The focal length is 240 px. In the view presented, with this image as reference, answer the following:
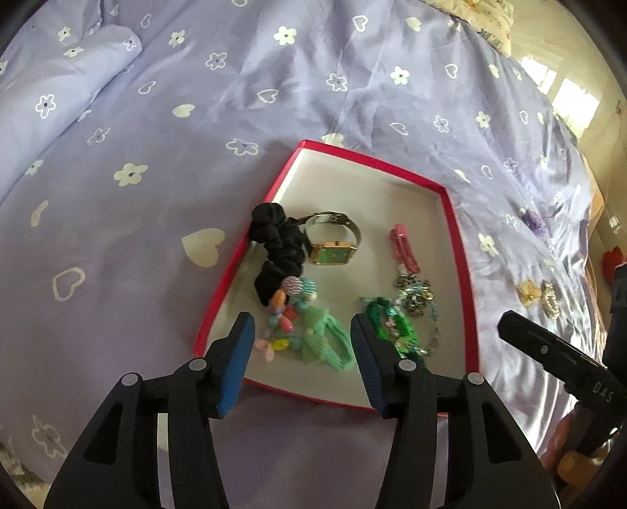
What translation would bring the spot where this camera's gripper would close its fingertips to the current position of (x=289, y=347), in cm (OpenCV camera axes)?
(-0.9, 2.8, 3.0)

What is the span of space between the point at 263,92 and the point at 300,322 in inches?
14.84

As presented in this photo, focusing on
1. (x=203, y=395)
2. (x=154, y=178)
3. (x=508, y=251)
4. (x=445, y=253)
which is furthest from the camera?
(x=508, y=251)

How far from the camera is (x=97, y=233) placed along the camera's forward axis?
17.0 centimetres

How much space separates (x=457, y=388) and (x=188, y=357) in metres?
0.154

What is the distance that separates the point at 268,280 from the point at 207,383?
100mm

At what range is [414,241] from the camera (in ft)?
0.822

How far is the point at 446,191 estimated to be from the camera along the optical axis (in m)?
0.284

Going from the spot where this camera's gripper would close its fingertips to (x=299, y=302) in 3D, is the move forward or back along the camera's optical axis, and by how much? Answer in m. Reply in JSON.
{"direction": "forward", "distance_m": 0.046}

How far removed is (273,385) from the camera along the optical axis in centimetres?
14.3

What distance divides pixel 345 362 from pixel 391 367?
89 mm

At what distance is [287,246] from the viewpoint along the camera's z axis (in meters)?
0.189

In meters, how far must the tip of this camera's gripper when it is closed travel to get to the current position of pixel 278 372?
0.048

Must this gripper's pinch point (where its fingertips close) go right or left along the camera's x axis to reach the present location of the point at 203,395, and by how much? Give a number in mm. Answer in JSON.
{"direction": "left", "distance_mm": 31}

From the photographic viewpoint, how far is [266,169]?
265 millimetres

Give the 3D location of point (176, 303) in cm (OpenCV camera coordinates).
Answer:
(-9.3, 3.4, 16.0)

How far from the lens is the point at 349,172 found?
302mm

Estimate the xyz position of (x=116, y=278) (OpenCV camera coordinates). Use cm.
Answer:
(-15.2, 1.7, 15.6)

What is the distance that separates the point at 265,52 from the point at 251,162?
0.897 feet

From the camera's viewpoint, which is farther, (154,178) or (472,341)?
(154,178)

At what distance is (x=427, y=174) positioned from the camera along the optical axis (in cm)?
33.2

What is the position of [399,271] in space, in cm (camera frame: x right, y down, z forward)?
(9.4, 1.3, 22.2)

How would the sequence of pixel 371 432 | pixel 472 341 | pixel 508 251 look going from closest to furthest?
pixel 371 432 < pixel 472 341 < pixel 508 251

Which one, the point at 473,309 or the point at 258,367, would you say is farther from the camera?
the point at 473,309

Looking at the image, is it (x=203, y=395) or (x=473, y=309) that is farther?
(x=473, y=309)

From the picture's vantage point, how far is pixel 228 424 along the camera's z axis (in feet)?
0.390

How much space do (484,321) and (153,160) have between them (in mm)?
422
